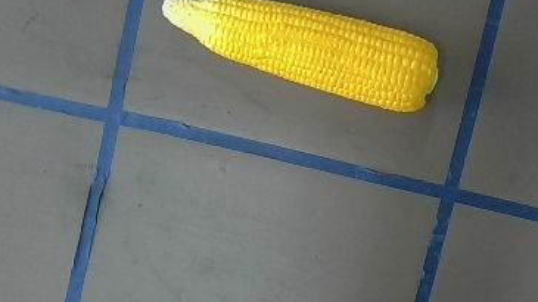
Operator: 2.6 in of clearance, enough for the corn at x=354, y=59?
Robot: Yes.
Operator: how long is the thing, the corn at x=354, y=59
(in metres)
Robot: 0.184
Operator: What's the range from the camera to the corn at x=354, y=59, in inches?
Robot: 16.7
